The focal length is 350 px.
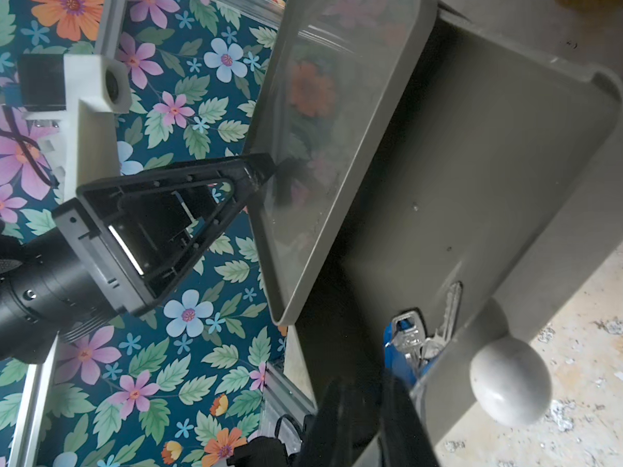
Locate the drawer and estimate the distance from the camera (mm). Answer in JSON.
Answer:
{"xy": [584, 229], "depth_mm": 98}

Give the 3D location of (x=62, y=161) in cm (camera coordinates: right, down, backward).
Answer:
(-14.4, -4.1, -22.1)

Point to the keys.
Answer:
(407, 335)

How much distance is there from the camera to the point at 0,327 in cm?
22.9

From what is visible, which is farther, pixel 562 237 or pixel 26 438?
pixel 26 438

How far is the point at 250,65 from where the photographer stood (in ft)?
2.629

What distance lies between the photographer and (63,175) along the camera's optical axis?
225 millimetres

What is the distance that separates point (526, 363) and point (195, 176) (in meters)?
0.167

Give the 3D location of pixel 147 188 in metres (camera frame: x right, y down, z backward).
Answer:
(-0.080, -0.022, -0.183)

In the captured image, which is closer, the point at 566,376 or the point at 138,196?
the point at 138,196

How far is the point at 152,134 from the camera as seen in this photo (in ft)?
2.376

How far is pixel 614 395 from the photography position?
9.21 inches

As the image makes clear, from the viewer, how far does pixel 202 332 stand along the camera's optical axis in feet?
2.580

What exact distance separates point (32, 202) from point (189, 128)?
0.937 feet

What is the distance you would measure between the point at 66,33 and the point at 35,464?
69.1 cm

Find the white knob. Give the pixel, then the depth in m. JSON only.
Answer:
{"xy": [510, 383], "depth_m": 0.119}

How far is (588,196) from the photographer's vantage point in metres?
0.089

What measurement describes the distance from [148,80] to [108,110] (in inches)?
22.55

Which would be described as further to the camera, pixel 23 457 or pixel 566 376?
pixel 23 457

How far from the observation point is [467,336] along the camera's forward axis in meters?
0.123
